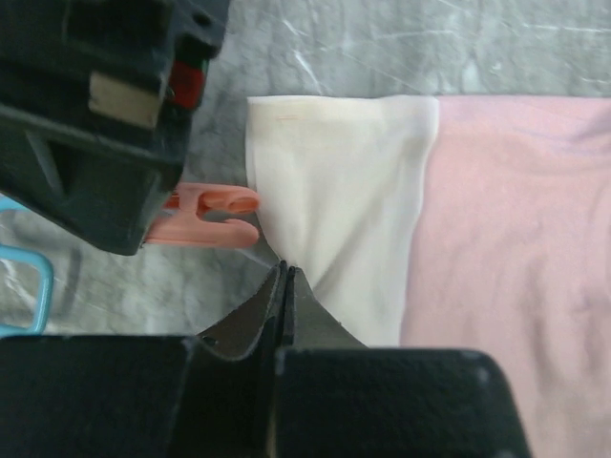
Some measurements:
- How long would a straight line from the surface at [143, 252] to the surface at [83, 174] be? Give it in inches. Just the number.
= 2.7
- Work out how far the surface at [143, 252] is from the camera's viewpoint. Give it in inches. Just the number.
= 6.0
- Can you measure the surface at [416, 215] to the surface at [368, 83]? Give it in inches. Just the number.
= 2.4
